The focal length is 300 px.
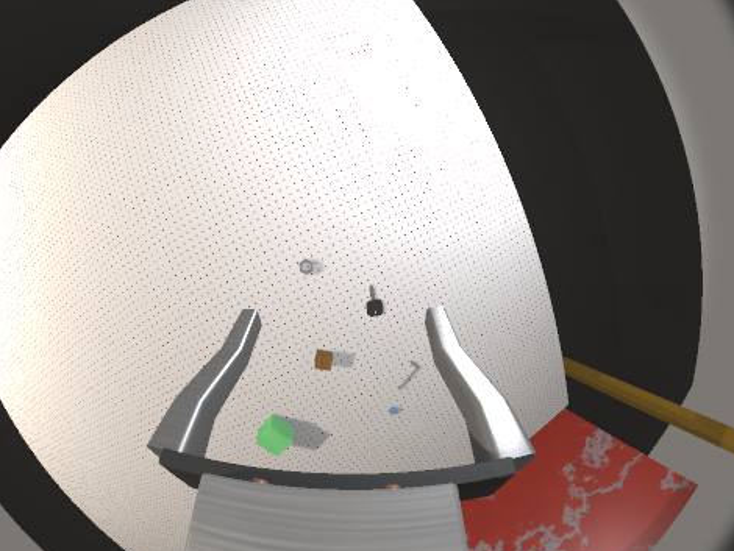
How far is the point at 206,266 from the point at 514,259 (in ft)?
1.686

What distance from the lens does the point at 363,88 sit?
40.9cm

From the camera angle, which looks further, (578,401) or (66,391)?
(578,401)

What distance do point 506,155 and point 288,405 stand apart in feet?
4.690

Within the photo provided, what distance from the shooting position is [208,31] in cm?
33.7

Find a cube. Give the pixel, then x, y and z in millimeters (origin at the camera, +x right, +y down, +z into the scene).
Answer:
(275, 436), at (-140, 244, 393)

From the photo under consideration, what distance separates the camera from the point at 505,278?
0.498 metres

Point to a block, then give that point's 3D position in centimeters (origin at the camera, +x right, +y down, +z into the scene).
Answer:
(324, 359), at (-6.2, 12.2, 41.7)

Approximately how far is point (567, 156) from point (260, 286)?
180.4 cm

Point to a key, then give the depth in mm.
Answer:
(374, 305), 446 mm

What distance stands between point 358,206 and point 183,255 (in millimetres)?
270

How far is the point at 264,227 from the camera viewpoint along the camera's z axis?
0.402 metres

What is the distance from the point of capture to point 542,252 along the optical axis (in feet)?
4.558

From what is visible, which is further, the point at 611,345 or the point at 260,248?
the point at 611,345

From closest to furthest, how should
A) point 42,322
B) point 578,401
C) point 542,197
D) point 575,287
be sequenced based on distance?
point 42,322, point 542,197, point 575,287, point 578,401

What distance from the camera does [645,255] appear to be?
5.546 ft

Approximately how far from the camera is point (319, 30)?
1.246 feet

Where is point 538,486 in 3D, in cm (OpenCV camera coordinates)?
(38.1, 47.7, 47.3)

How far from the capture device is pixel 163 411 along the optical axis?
389mm

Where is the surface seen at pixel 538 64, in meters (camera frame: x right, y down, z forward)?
(1.044, -1.294, 1.291)
